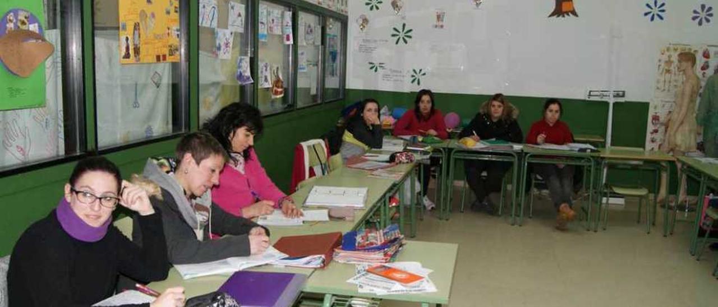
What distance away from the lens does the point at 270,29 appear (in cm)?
591

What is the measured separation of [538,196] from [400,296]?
584 cm

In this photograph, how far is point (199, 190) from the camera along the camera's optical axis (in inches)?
111

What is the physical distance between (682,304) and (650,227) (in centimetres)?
226

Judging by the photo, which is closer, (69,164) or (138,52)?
(69,164)

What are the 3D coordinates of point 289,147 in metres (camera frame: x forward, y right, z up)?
(6.49, -0.66, 0.06)

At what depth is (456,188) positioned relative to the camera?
8.50 meters

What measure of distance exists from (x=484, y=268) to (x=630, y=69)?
159 inches

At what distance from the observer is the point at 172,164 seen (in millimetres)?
2986

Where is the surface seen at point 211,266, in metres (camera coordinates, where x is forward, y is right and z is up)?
(2.64, -0.57, -0.43)

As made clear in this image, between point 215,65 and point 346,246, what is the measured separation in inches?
96.3

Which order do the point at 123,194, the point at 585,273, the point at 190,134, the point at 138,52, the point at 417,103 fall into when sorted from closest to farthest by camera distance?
the point at 123,194
the point at 190,134
the point at 138,52
the point at 585,273
the point at 417,103

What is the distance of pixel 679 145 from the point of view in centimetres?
779

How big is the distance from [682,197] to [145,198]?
698cm

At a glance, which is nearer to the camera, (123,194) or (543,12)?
(123,194)

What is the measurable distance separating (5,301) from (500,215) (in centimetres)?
547

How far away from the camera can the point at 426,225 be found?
6.60 m

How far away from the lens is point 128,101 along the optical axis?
384 cm

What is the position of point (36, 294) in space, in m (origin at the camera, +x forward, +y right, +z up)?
(2.02, -0.95, -0.42)

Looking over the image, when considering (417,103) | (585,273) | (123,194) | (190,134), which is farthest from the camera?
(417,103)

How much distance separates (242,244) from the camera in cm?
274

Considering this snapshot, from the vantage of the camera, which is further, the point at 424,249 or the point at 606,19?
the point at 606,19

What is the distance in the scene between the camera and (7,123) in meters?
2.87
